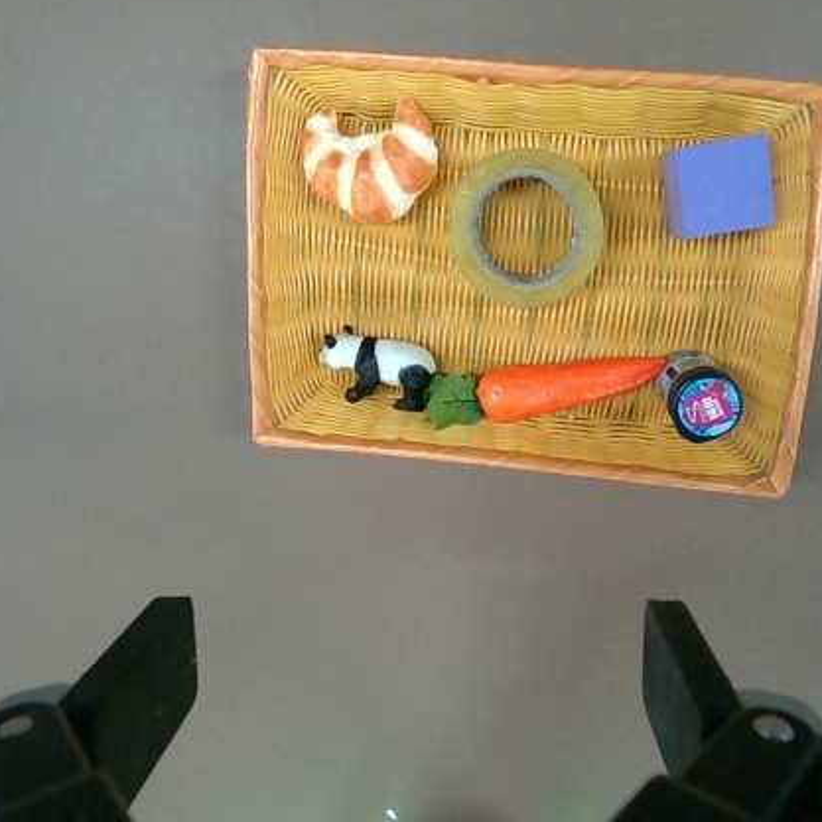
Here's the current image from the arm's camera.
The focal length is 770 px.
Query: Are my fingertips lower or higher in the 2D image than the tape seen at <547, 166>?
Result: The fingertips are lower in the 2D image.
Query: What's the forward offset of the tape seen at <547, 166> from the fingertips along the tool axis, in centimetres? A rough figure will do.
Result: Close to 38cm.
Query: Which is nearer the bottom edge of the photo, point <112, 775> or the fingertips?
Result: Point <112, 775> is nearer the bottom of the photo than the fingertips.
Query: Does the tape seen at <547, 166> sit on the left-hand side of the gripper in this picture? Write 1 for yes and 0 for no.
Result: 0
